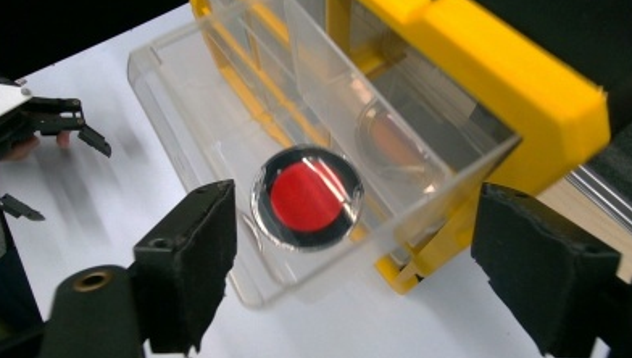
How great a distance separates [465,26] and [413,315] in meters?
0.327

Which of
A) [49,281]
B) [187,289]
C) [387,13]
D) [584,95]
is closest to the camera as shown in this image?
[187,289]

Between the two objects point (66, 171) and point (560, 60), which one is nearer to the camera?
point (560, 60)

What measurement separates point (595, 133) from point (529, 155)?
0.73 inches

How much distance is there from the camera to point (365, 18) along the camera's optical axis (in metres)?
0.197

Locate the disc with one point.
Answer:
(307,197)

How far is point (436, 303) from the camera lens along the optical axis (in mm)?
372

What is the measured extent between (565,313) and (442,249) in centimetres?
16.7

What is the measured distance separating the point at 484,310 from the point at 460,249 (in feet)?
0.686

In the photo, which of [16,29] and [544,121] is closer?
[544,121]

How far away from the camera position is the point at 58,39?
606mm

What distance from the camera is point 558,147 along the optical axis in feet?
0.336

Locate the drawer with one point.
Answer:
(223,118)

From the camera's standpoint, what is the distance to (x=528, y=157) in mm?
115

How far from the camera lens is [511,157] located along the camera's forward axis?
122mm

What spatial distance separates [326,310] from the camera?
0.374m

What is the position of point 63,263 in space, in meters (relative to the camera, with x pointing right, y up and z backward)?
(-0.292, -0.098, -0.407)

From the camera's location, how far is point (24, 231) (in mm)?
426

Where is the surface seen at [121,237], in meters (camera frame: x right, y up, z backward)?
(-0.230, -0.070, -0.417)
